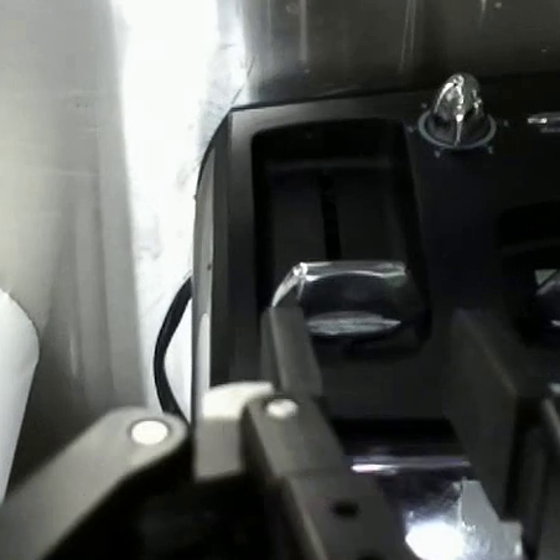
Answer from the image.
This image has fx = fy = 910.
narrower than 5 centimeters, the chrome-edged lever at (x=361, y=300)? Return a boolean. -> true
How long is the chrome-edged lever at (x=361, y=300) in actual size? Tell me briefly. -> About 4.7 centimeters.
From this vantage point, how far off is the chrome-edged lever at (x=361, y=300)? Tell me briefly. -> I'd estimate 27.9 centimeters.
